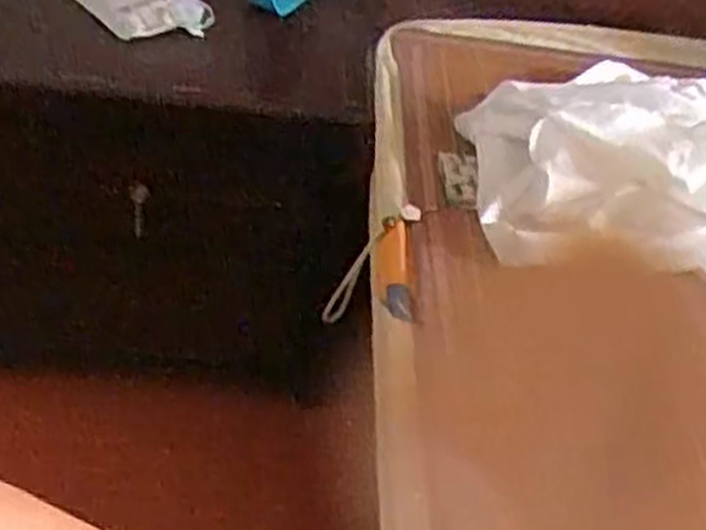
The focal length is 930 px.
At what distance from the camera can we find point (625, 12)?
1.313 m

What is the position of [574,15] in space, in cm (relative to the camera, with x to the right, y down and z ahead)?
(30.1, -34.0, 130.3)

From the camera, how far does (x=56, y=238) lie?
1088 mm

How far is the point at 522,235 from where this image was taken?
0.880 m

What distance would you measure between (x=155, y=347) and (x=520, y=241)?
50.5 centimetres

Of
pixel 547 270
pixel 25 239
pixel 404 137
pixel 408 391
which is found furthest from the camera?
pixel 25 239

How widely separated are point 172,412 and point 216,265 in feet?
0.745

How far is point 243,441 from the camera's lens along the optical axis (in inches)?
45.69

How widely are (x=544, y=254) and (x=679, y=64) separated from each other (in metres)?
0.486

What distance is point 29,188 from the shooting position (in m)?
1.076

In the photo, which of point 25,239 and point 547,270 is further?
point 25,239

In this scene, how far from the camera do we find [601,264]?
0.883m

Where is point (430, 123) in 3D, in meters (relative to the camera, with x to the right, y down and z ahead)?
(0.082, -0.149, 0.999)

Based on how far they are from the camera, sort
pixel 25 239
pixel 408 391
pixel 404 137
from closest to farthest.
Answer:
pixel 408 391 → pixel 404 137 → pixel 25 239

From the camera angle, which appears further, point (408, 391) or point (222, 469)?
point (222, 469)

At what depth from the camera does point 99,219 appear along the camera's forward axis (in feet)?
3.494

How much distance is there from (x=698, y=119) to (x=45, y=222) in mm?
723

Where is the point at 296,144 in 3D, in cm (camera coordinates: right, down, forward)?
(-6.0, -12.6, 97.7)

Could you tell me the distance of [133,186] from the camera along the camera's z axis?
1.035 meters

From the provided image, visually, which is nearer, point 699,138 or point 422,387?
point 422,387

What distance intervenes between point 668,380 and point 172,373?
617 mm

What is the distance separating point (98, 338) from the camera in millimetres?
1178

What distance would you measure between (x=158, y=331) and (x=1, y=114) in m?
0.317
